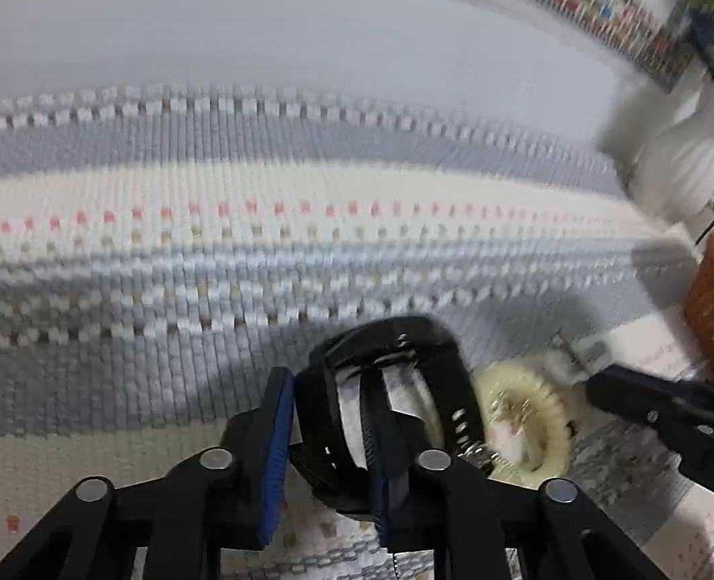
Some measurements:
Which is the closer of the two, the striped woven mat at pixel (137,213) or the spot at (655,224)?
the striped woven mat at pixel (137,213)
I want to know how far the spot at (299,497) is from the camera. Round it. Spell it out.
twelve centimetres
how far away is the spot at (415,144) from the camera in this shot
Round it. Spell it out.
twenty-five centimetres
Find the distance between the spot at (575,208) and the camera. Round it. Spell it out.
thirty centimetres
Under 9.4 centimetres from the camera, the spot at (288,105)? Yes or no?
no
